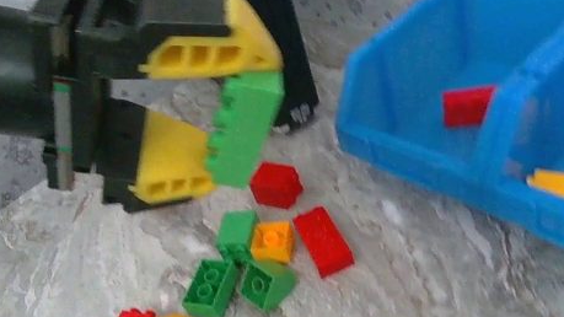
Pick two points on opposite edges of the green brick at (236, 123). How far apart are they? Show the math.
Physical size ≈ 2.6 cm
Opposite edges: (214, 117), (267, 133)
Size in pixels = √((267 − 214)² + (133 − 117)²) = 55 px
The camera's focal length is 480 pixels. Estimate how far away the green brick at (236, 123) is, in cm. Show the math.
Depth = focal length × physical size / size in pixels = 480 × 2.6 / 55 = 22.7 cm
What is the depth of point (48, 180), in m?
0.23
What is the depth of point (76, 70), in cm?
18.4
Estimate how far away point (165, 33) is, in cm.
18.3
